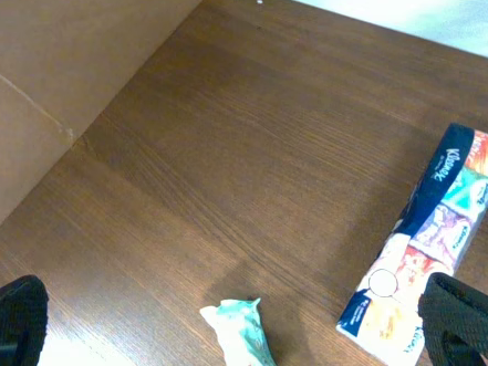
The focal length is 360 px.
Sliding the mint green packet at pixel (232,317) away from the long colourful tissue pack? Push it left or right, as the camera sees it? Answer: left
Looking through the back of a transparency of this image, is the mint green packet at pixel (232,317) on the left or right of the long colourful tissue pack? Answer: right
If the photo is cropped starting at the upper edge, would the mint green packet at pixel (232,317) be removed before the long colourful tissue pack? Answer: no
